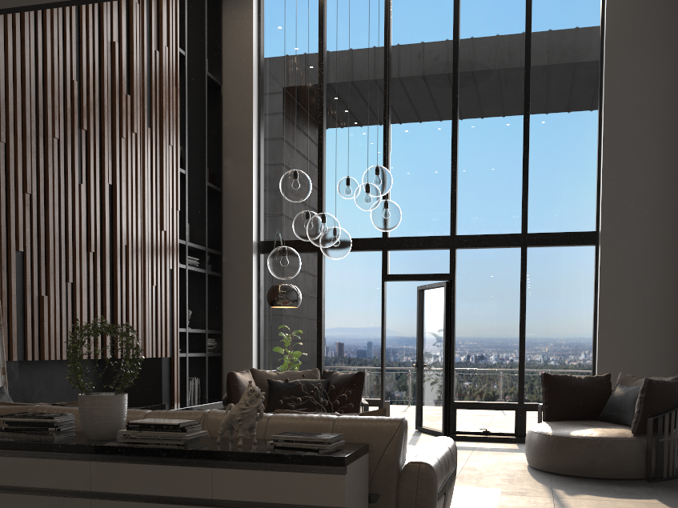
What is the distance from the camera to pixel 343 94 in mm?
9493

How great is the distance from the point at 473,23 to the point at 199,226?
417 cm

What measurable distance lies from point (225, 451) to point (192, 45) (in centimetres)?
742

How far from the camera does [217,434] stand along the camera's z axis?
326 centimetres

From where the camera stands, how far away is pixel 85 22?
6.58m

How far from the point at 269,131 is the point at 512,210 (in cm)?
336

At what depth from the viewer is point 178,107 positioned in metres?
8.12

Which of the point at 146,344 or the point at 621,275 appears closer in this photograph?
the point at 146,344

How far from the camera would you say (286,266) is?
4943mm

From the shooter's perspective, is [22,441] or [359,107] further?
[359,107]

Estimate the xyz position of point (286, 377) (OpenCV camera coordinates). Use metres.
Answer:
(-0.58, 1.33, 7.52)

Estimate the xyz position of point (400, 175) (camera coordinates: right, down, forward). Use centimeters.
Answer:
(78, -97, 915)

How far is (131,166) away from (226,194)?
2396 mm

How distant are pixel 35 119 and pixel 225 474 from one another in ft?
13.5

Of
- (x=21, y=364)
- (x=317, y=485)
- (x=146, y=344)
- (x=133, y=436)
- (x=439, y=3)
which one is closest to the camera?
(x=317, y=485)

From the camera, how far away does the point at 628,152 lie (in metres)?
8.17

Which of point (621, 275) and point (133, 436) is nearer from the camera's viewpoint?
point (133, 436)

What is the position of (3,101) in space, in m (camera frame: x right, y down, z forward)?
(-2.46, -1.09, 5.52)

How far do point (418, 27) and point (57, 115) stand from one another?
4906 millimetres

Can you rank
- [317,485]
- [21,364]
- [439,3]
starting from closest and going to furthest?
[317,485], [21,364], [439,3]

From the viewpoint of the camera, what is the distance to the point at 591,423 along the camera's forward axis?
6.55 m

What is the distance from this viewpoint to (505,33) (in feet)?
29.6

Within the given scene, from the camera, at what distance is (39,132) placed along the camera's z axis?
232 inches
